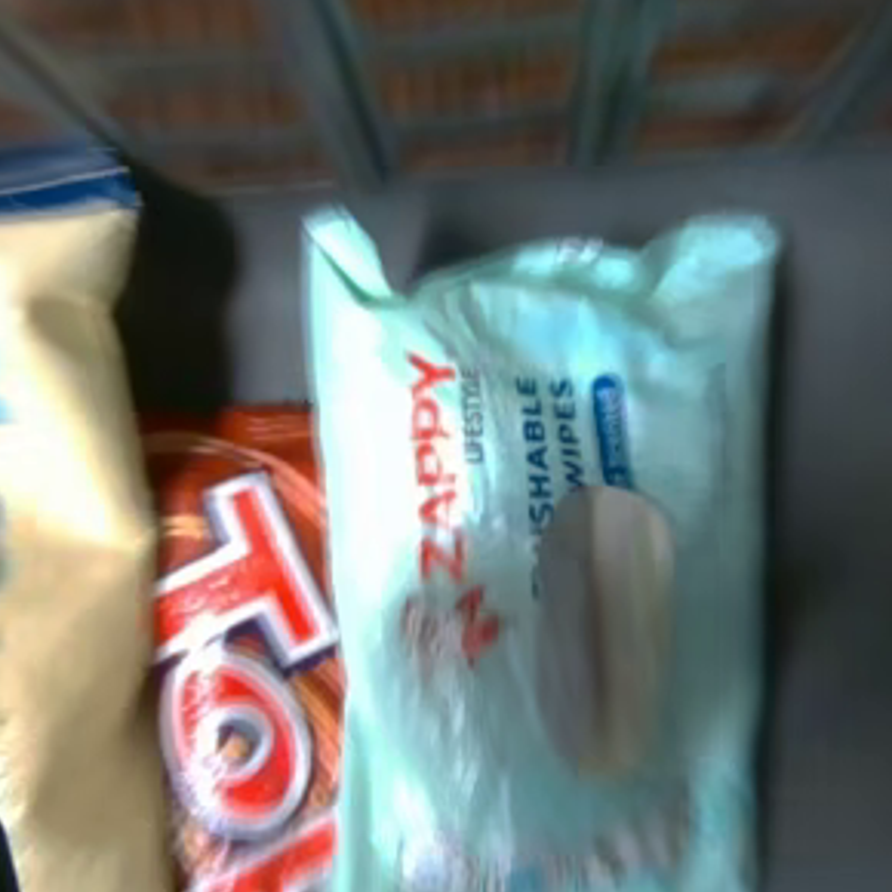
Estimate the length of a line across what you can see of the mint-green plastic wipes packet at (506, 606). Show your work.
Physical size ≈ 7.0 cm
Edge pixels: (341, 603), (762, 612)
Apparent size = √((762 − 341)² + (612 − 603)²) = 421 px
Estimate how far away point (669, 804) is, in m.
0.16
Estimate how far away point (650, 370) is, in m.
0.15
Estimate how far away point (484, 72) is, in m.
0.13
